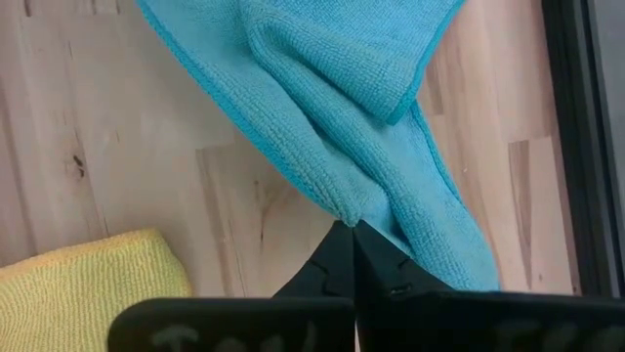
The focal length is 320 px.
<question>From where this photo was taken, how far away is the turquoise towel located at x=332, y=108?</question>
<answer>13.9 centimetres.</answer>
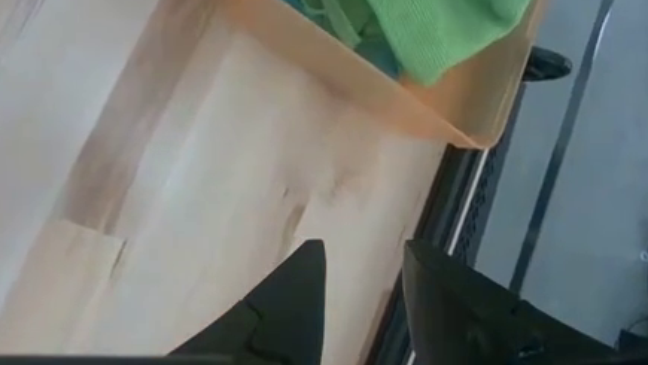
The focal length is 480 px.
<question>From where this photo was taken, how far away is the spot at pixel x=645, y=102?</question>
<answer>224.7 centimetres.</answer>
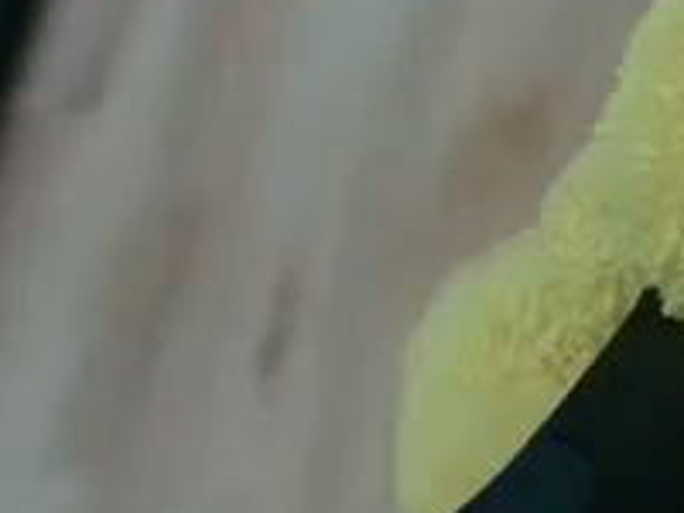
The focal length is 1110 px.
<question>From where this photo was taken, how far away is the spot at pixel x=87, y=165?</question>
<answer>40.3 centimetres.</answer>
